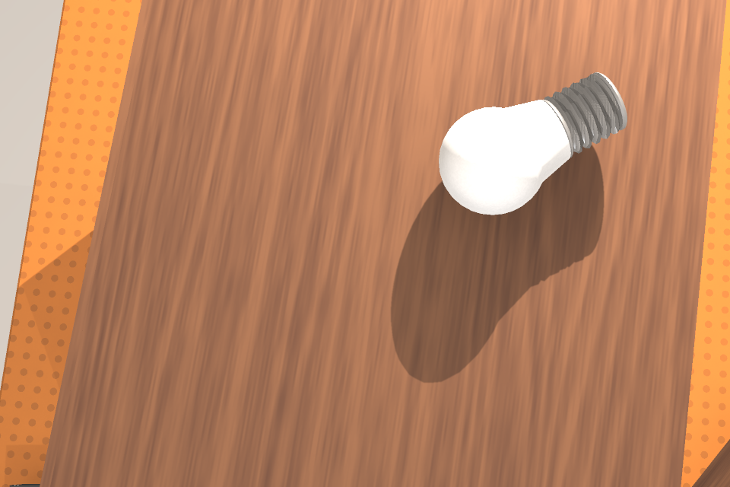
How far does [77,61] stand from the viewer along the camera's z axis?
2.536ft

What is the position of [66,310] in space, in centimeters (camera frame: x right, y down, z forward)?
(-20.7, 4.6, 73.7)

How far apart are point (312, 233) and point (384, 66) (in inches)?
3.03

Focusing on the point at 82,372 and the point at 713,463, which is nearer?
the point at 82,372

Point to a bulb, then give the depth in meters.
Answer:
(525, 144), 0.395 meters

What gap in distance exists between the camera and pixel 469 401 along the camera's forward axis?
415 mm

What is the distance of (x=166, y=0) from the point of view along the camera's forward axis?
44.8 centimetres

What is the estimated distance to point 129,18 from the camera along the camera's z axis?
77.9 cm

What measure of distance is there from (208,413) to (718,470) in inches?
15.92

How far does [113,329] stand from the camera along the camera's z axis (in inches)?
16.57

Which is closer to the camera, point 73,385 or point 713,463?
point 73,385

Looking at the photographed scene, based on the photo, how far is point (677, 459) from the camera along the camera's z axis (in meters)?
0.411

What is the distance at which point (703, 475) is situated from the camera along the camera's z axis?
0.706m

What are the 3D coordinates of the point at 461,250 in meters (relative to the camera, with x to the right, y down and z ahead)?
(0.039, 0.003, 0.427)

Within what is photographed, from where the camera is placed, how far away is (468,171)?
1.298ft

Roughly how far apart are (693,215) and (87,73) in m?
0.491

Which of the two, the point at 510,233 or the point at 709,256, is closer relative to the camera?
the point at 510,233

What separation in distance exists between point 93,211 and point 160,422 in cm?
36.7
